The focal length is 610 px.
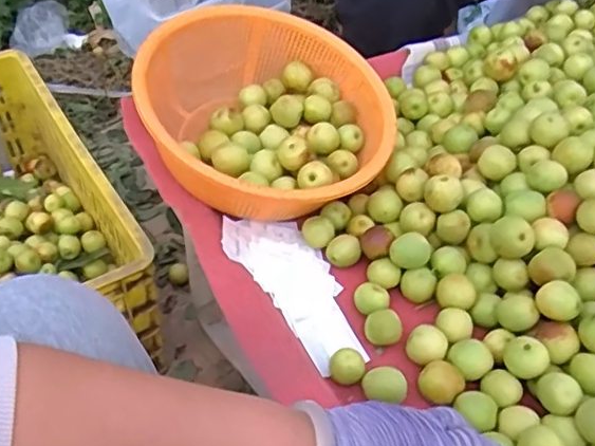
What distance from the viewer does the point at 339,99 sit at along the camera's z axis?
70.4 centimetres

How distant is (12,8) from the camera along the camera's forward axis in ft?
5.752

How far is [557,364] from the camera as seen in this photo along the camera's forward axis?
512 millimetres

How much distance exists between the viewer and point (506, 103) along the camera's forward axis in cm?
70.6

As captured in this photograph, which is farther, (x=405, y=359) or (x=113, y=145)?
(x=113, y=145)

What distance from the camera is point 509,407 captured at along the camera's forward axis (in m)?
0.496

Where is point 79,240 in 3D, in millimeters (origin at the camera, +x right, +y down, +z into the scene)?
(-320, 26, 882)

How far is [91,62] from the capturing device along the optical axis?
1489 mm

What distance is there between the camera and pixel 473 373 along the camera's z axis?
51.3cm

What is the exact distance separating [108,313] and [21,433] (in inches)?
5.88

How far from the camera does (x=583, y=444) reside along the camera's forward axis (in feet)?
1.539

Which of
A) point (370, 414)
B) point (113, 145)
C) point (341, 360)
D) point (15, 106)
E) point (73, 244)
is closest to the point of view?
point (370, 414)

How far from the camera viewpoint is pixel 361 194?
644mm

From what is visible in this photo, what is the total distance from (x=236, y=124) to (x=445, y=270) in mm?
272

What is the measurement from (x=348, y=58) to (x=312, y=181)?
186mm

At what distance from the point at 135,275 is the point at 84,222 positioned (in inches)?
8.86

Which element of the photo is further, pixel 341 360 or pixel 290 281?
pixel 290 281

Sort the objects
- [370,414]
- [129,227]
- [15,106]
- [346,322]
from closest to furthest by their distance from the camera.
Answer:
[370,414] → [346,322] → [129,227] → [15,106]

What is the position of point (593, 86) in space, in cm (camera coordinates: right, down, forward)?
(34.1, -15.8, 73.3)

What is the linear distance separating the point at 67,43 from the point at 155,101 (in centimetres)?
112.2

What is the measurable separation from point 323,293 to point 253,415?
242 mm

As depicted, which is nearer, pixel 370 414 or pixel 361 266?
pixel 370 414

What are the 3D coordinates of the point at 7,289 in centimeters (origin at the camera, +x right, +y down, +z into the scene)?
(-18.7, 4.3, 38.5)
